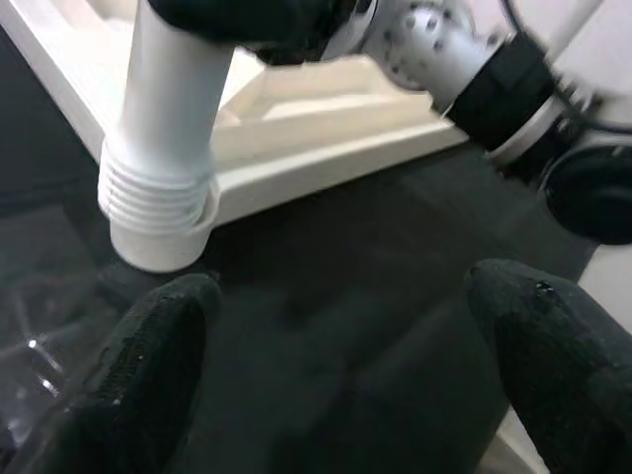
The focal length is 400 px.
What's the distance to point 584,154 from the camera position?
21.2 centimeters
how far is point 261,298 from point 172,124 in real life
11.1 centimeters
I need to know which is nearer the camera, point 261,298 or point 172,124.
point 172,124
Determine whether point 200,51 is positioned farther from the camera than point 406,448. Write 1 for yes and 0 for no.
0
